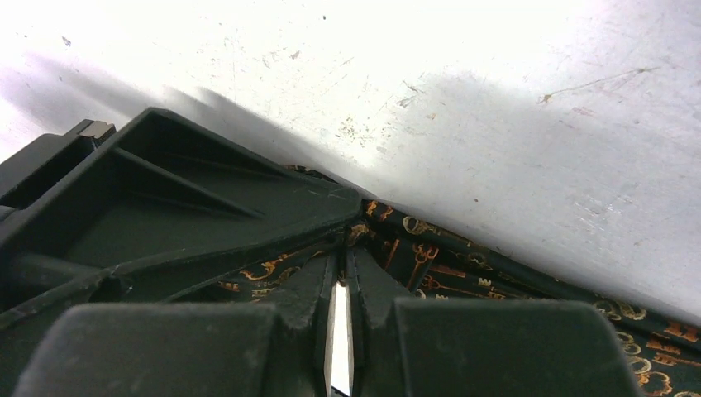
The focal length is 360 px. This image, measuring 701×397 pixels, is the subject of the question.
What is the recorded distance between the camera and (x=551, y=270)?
0.119m

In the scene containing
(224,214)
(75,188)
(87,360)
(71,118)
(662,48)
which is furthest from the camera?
(71,118)

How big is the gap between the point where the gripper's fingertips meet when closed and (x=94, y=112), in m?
0.147

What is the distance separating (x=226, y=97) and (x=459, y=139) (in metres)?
0.086

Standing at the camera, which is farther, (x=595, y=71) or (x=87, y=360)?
(x=595, y=71)

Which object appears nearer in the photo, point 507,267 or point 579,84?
point 579,84

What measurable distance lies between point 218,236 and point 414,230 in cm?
6.6

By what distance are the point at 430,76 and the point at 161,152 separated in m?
0.097

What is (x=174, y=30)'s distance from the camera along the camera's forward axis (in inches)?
4.88

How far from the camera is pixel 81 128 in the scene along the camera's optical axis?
12.2cm

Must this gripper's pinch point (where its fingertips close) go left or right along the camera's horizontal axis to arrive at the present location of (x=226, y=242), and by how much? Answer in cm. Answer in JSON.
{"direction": "left", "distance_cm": 3.3}

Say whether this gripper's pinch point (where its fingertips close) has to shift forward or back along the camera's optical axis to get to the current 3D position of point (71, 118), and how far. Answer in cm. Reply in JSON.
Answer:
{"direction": "forward", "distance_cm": 5.1}

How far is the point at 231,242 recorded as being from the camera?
108mm

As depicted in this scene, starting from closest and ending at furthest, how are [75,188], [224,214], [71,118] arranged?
[75,188] → [224,214] → [71,118]

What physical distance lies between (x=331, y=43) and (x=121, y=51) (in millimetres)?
98

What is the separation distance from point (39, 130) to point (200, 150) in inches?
7.20

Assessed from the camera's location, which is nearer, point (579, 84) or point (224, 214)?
point (579, 84)

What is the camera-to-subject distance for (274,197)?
0.415 ft

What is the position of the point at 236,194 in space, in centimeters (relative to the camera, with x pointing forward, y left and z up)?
(12.4, 3.9, 0.1)

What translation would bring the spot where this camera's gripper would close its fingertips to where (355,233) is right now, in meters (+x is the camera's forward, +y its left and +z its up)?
(-0.017, -0.006, 0.005)

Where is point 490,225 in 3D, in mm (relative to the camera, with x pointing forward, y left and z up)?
(118, -47, -9)

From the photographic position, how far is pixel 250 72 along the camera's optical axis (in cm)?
12.1

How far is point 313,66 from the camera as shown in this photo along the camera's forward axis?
109 millimetres

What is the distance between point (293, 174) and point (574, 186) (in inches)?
3.51

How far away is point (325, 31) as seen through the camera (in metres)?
0.100

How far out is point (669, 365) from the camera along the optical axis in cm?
11.3

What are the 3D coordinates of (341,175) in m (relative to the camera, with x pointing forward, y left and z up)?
(0.134, 0.002, 0.008)
